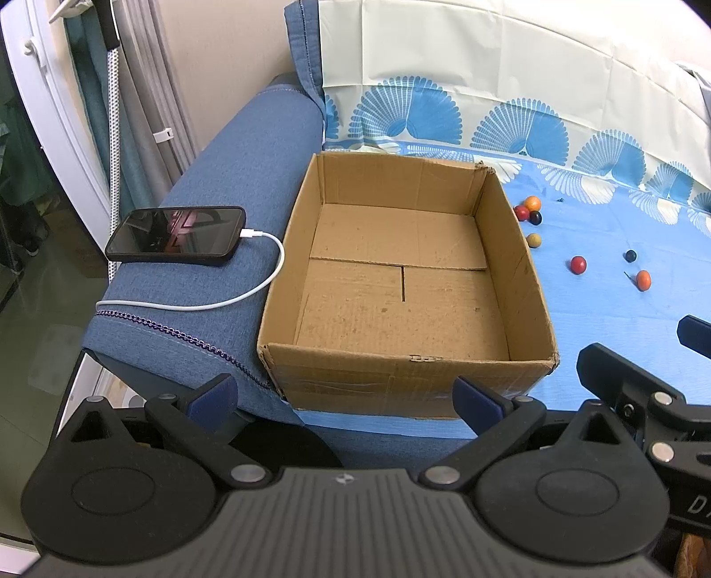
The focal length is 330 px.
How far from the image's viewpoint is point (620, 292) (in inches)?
18.05

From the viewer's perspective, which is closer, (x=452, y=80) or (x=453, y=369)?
(x=453, y=369)

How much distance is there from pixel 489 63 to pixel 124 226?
0.774 metres

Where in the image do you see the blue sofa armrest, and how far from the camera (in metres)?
(248,147), 0.466 metres

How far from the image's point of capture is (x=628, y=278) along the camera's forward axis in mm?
476

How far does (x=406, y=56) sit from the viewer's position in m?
0.574

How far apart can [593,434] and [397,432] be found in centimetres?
31.4

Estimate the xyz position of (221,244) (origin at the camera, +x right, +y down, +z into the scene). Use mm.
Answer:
(-126, -53, 312)

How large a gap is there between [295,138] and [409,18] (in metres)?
0.394

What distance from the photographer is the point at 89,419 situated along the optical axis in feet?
0.230

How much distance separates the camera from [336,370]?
296mm

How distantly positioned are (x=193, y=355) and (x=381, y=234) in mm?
352

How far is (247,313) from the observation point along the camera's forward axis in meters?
0.315

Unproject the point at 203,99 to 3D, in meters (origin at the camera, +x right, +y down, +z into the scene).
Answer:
(-0.462, -0.635, 0.852)

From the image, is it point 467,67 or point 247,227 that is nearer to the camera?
point 247,227

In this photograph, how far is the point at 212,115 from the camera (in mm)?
902

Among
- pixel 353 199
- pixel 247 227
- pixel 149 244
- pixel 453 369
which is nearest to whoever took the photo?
pixel 453 369

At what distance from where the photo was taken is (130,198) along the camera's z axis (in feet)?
2.395
